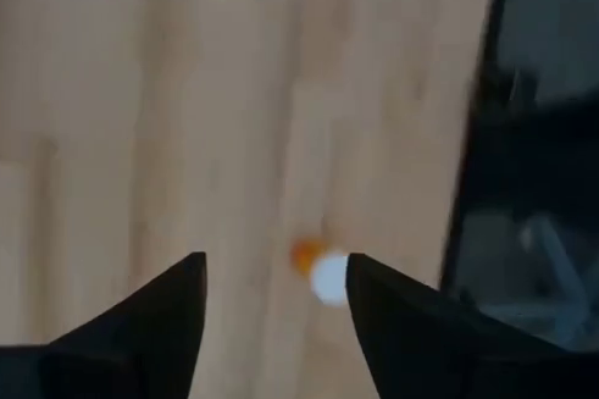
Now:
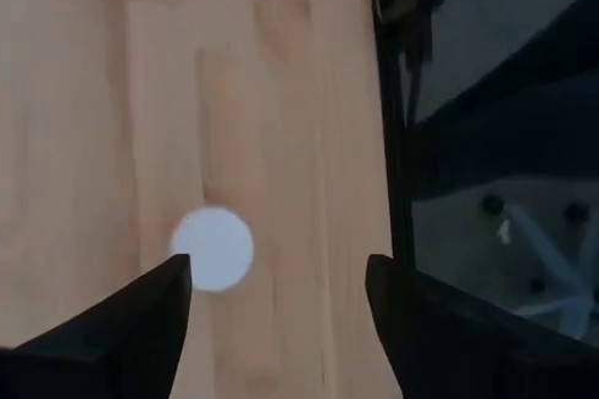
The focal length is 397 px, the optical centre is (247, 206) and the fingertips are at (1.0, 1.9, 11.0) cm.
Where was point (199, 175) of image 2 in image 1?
[322, 210]
